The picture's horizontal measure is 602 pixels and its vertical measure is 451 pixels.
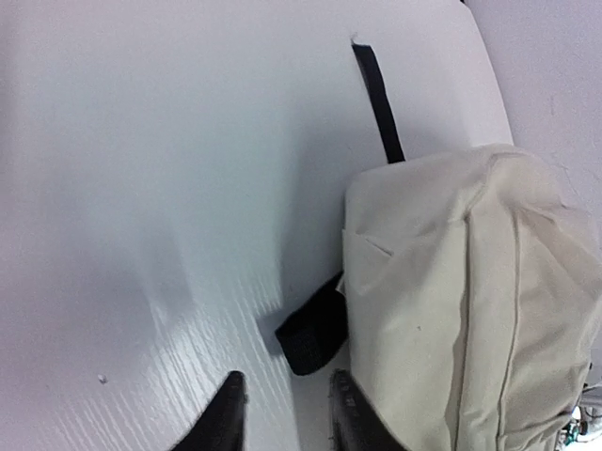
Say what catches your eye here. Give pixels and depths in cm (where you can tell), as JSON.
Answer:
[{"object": "bag", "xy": [470, 301]}, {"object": "long black strap", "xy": [381, 103], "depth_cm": 24.9}]

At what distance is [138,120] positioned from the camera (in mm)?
133

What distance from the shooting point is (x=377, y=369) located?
129 mm

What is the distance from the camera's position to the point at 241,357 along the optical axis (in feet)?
0.512

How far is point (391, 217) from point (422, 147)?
16.8cm

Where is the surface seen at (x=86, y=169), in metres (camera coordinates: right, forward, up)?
(-0.089, 0.118, 0.022)

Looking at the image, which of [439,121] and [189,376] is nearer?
[189,376]

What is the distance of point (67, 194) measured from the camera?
0.367 ft

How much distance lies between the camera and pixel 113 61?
125 mm

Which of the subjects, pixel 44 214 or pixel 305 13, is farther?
pixel 305 13

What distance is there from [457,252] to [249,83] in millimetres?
143

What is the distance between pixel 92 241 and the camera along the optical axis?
0.386 ft

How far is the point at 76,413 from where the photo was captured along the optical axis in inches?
4.00

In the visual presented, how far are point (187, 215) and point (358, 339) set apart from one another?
99 mm

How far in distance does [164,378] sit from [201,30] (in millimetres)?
184

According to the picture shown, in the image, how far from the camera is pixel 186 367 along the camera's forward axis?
138 millimetres

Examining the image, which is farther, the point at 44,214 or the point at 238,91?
the point at 238,91

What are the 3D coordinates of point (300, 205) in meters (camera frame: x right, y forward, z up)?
(0.004, 0.188, 0.008)
